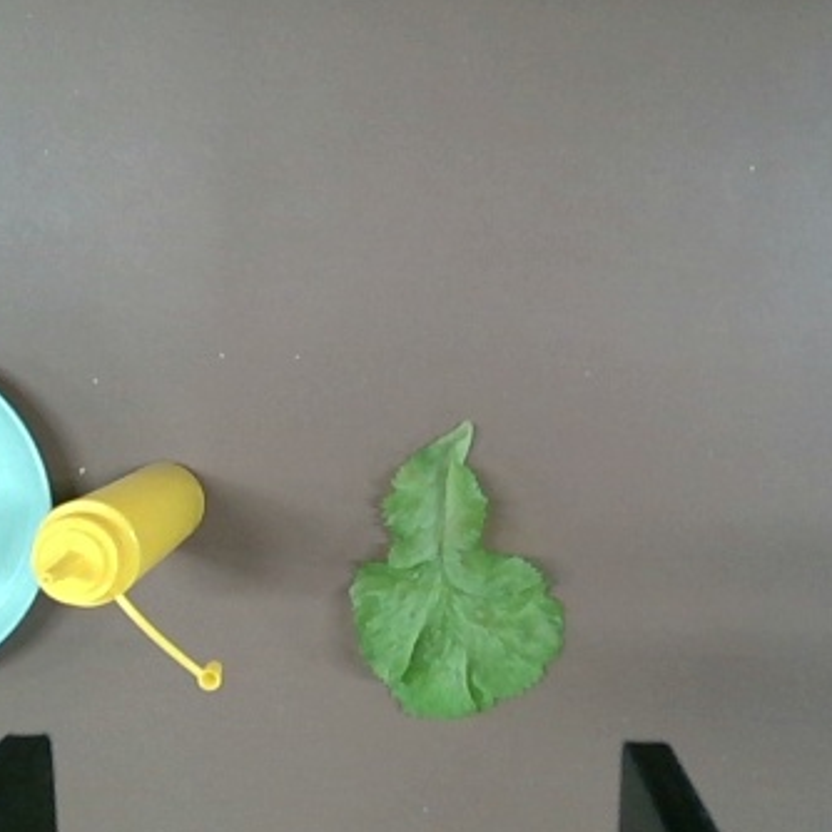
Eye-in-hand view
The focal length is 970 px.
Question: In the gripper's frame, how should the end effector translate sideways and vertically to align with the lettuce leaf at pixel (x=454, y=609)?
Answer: Right 4.0 centimetres, down 9.7 centimetres

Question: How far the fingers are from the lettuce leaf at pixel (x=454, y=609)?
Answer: 39.4 centimetres

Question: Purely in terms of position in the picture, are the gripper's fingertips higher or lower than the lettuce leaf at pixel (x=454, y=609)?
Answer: Lower

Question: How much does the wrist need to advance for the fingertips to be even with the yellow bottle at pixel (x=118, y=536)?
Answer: 25.4 centimetres

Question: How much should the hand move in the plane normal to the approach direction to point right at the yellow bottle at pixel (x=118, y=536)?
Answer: Left 11.3 centimetres, down 2.4 centimetres

